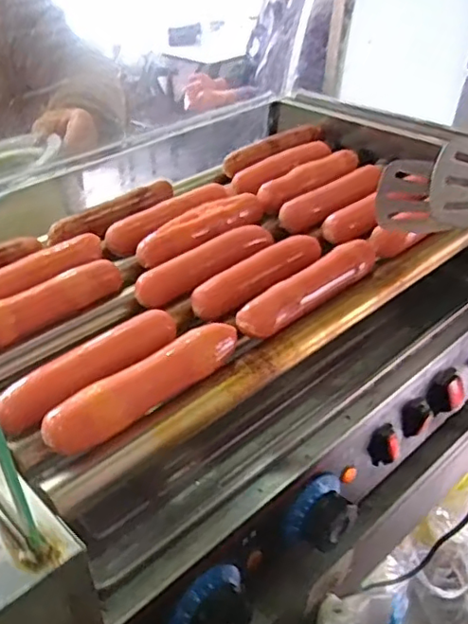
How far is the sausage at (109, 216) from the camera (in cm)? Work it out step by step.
Edges: (46, 243), (173, 191)
Real size ~ 11.4 cm
Size in pixels = sqrt((173 - 46)**2 + (243 - 191)**2) = 137 px
Focal length ~ 570 px
Distance = focal length * real size / size in pixels = 570 * 11.4 / 137 = 47.4 cm
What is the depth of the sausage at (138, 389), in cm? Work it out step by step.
Edges: (45, 444), (236, 331)
Real size ~ 12.3 cm
Size in pixels = sqrt((236 - 45)**2 + (444 - 331)**2) = 222 px
Distance = focal length * real size / size in pixels = 570 * 12.3 / 222 = 31.6 cm
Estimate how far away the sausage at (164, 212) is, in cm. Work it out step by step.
Edges: (106, 251), (216, 183)
Real size ~ 10.7 cm
Size in pixels = sqrt((216 - 106)**2 + (251 - 183)**2) = 129 px
Distance = focal length * real size / size in pixels = 570 * 10.7 / 129 = 47.3 cm
